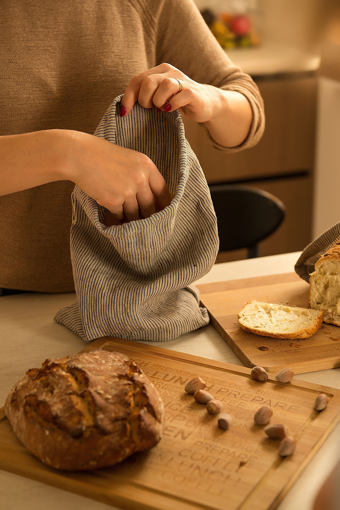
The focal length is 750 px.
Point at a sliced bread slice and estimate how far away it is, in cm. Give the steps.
Pixel: (280, 321)
Opposite edges: (238, 316), (320, 324)
Size in the image = sqrt((320 - 238)^2 + (324 - 316)^2) = 82 px
Actual size: about 11.8 cm
Distance = focal length * actual size / size in the image = 750 * 11.8 / 82 = 107.9 cm
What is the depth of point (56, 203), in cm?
118.3
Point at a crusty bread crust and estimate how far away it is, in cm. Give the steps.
Pixel: (86, 410)
Opposite edges: (6, 413), (162, 407)
Size in the image = sqrt((162 - 6)^2 + (413 - 407)^2) = 156 px
Actual size: about 17.6 cm
Distance = focal length * actual size / size in the image = 750 * 17.6 / 156 = 84.6 cm
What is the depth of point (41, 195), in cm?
117.5
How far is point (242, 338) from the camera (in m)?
1.040
